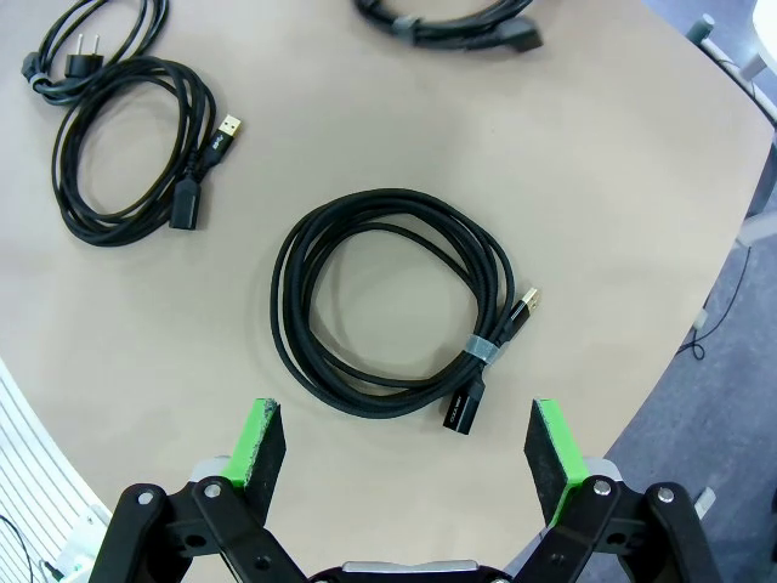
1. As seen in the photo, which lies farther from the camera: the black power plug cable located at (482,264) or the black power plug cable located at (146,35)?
the black power plug cable located at (146,35)
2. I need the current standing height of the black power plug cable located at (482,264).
approximately 2.2 centimetres
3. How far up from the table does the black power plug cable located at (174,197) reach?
approximately 2.2 centimetres
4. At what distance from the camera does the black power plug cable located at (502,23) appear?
approximately 25.8 centimetres
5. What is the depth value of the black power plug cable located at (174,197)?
approximately 25.8 centimetres
